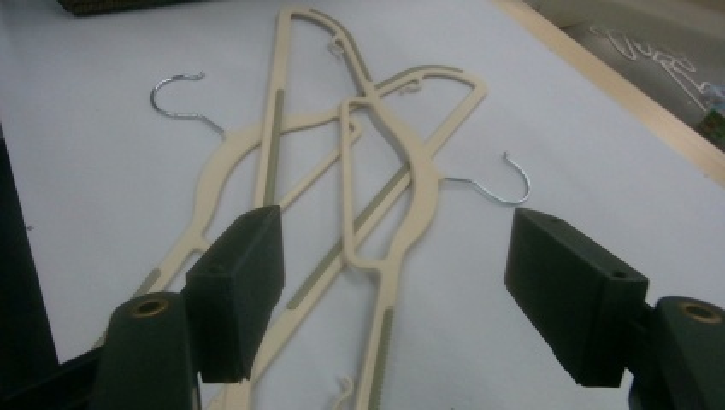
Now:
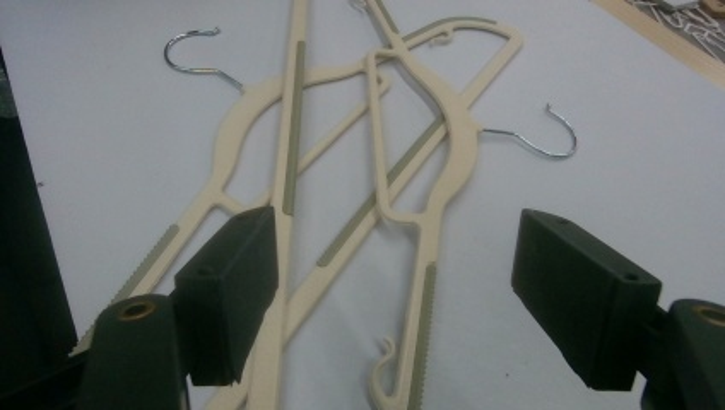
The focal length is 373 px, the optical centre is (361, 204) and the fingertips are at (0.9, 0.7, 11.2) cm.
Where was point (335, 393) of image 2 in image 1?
out of view
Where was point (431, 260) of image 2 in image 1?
[390, 304]
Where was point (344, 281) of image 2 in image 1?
[311, 322]
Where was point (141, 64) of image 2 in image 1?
[128, 107]
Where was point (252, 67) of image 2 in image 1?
[233, 113]
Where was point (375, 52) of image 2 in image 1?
[349, 99]
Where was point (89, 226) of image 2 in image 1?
[76, 269]
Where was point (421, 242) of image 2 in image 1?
[381, 287]
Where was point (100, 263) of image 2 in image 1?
[85, 305]
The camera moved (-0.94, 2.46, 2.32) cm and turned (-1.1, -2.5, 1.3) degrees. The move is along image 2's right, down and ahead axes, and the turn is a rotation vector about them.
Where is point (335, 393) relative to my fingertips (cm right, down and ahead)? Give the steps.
Same point in image 1: out of view, so can't triangulate
Depth by eye: about 16.4 cm
Right of the camera = (x - centre x) * depth / focal length = (335 - 361) * 16.4 / 373 = -1.1 cm
Down from the camera = (y - centre y) * depth / focal length = (393 - 204) * 16.4 / 373 = 8.3 cm
Offset = (right, down, depth) - fingertips = (-1.1, 8.3, 16.4) - (0.9, 0.7, 11.2) = (-2.0, 7.6, 5.2) cm
Would closing now pinch that exact spot? no
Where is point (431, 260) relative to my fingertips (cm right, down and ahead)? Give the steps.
Same point in image 1: (390, 304)
Lens distortion: small
Without the rotation = (390, 304) rotated by (1.1, 2.5, -1.3) degrees = (408, 296)
Parallax in y = 296 - 260 = 36 px
Pixels from centre = 296 - 204 = 92 px
Depth = (focal length * move down - pixels from centre * move ahead) / parallax = (373 * 2.46 - 92 * 2.32) / 36 = (917.58 - 213.44) / 36 = 704.14 / 36 = 19.6 cm
Right of the camera = (x - centre x) * depth / focal length = (431 - 361) * 19.6 / 373 = 3.7 cm
Down from the camera = (y - centre y) * depth / focal length = (260 - 204) * 19.6 / 373 = 2.9 cm
Offset = (right, down, depth) - fingertips = (3.7, 2.9, 19.6) - (0.9, 0.7, 11.2) = (2.8, 2.2, 8.4) cm
Would closing now pinch that exact spot? no
